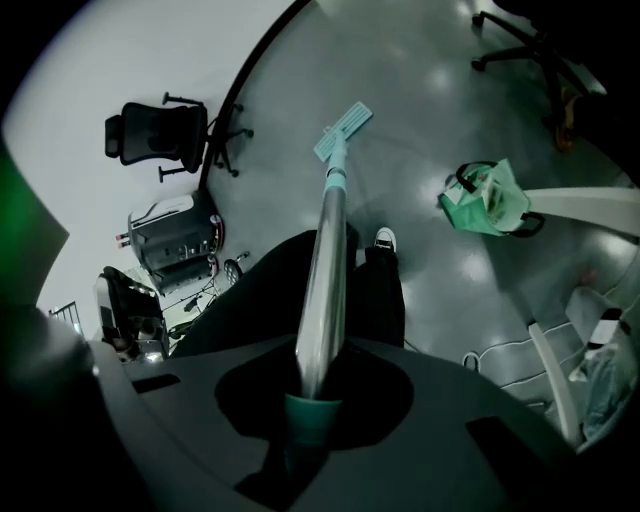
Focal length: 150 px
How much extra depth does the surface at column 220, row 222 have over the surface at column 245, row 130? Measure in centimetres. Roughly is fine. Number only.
69

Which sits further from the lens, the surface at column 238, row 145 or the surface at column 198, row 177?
surface at column 198, row 177

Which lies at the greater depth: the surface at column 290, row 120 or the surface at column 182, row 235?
surface at column 182, row 235

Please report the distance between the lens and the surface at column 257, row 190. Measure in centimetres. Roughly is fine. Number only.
119

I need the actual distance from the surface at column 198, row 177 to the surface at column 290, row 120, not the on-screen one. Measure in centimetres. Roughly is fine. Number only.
161

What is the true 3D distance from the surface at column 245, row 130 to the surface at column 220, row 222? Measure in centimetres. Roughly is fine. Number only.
113

